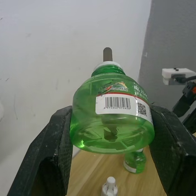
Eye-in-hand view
physical length of the green liquid bottle at (112, 118): 62 millimeters
the green liquid bottle at (112, 118) width, estimated: 39 millimeters
the green liquid bottle at (112, 118) observed depth: 70 millimeters
